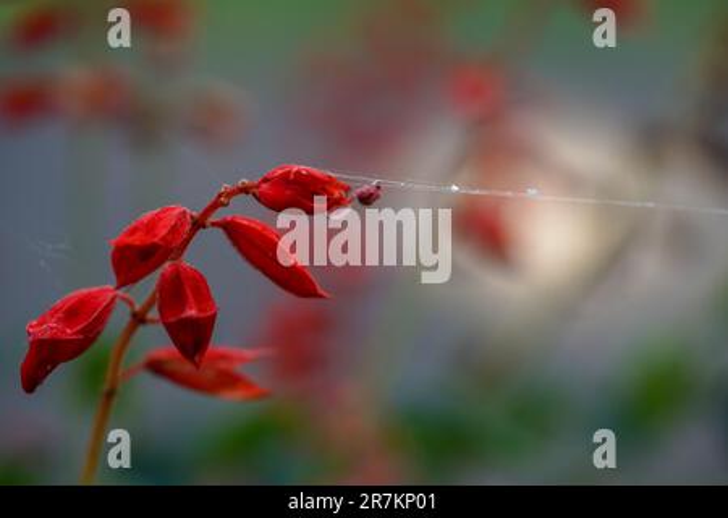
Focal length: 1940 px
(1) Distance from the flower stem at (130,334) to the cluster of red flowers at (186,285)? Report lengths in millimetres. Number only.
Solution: 18
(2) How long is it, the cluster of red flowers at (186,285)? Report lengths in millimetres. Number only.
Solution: 59
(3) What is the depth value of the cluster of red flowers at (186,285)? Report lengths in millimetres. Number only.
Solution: 284
